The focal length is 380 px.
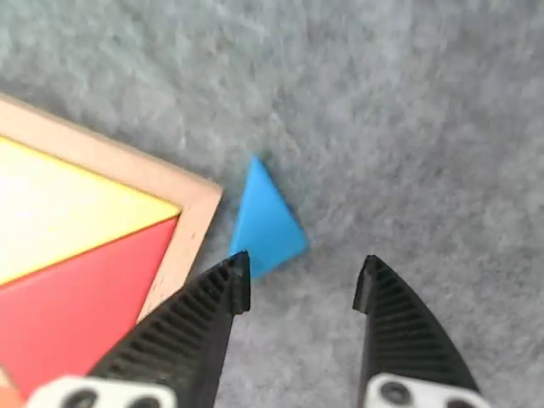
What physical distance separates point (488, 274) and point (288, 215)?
86 millimetres

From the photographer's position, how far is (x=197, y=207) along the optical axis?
0.423 ft

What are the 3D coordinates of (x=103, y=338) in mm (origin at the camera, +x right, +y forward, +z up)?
(-56, 133, -48)

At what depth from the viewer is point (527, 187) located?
0.148 m

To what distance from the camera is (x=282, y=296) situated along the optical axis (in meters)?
0.146

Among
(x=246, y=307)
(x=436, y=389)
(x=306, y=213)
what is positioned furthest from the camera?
(x=306, y=213)

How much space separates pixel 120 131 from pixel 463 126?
0.120 m

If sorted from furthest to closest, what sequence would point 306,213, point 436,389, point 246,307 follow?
point 306,213 → point 246,307 → point 436,389

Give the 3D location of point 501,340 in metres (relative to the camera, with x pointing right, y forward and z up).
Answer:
(0.097, 0.161, -0.059)

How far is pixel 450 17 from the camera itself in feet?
0.431

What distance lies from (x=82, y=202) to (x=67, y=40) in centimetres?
5.0

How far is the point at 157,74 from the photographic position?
124 millimetres

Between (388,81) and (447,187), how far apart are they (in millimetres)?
46

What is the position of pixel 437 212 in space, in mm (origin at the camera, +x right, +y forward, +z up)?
(64, 146, -5)

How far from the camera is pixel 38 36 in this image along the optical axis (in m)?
0.118

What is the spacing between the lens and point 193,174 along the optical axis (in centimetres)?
13.0

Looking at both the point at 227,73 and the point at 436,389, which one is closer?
the point at 436,389

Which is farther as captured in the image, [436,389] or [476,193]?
[476,193]

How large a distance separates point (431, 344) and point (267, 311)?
7.0 cm

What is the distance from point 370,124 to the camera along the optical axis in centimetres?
13.6

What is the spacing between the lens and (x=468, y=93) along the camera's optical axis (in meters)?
0.138

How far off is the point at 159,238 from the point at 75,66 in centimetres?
6.0

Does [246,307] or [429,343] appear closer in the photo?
[429,343]
